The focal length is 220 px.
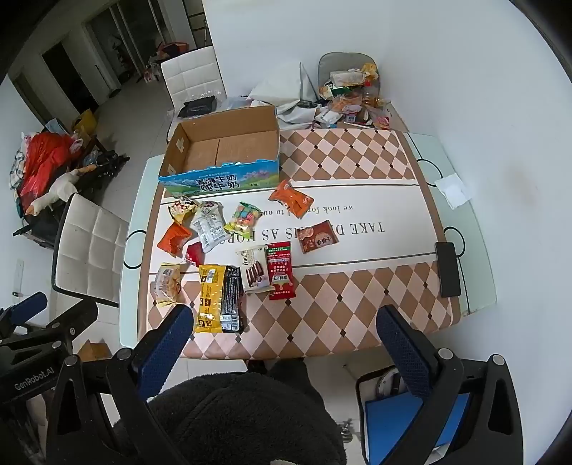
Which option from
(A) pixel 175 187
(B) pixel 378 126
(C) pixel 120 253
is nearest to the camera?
(A) pixel 175 187

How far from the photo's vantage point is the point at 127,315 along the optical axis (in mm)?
486

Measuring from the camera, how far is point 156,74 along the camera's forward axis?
2285mm

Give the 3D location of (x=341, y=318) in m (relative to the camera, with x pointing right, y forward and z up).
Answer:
(0.130, 0.469, -0.170)

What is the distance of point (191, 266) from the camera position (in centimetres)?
53.3

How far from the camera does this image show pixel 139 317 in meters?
0.484

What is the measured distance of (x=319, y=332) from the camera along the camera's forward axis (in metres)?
0.462

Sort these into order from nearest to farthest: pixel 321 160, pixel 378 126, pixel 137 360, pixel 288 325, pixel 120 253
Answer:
pixel 137 360
pixel 288 325
pixel 321 160
pixel 120 253
pixel 378 126

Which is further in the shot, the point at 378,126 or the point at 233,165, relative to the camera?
the point at 378,126

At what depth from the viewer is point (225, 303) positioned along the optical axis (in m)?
0.460

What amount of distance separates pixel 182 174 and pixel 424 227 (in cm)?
66.7

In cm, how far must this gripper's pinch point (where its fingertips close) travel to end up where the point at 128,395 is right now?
10.0

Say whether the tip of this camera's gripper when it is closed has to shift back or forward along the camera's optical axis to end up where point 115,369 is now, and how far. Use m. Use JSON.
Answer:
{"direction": "back", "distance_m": 0.075}

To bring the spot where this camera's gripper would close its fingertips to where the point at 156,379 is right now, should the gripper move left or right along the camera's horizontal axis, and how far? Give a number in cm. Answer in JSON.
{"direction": "left", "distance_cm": 5.4}

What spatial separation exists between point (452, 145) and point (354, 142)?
1.332 ft

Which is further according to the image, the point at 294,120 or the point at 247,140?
the point at 294,120

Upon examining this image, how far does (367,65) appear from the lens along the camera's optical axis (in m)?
0.871

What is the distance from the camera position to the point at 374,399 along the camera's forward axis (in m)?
0.600

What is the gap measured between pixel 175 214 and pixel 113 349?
133.6 cm

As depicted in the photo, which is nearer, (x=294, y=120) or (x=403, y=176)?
(x=403, y=176)

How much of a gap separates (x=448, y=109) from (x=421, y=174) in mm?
325

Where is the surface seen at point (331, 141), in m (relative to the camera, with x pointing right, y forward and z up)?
(0.156, 0.657, 0.329)

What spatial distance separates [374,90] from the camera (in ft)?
3.184

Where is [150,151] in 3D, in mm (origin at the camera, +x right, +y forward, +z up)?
(-1281, 1709, 880)

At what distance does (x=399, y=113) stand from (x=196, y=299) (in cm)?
124.7

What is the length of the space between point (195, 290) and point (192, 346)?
0.141 meters

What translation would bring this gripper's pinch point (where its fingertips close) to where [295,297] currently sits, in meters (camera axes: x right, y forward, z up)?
(0.024, 0.363, -0.087)
